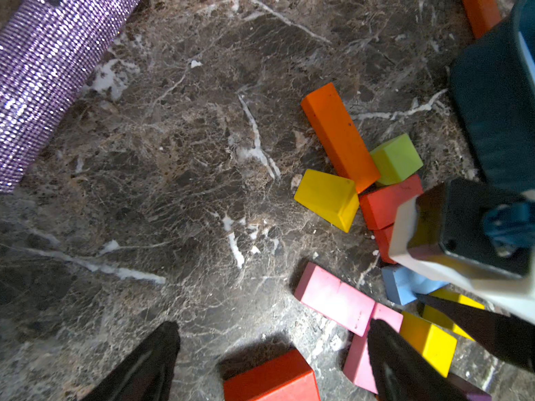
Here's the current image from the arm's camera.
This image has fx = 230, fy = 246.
### need the TCP aimed at the red-orange block, camera frame up or down?
Down.

### how far do the fingers have to go forward to get to the red-orange block
A rough figure will do.
2 centimeters.

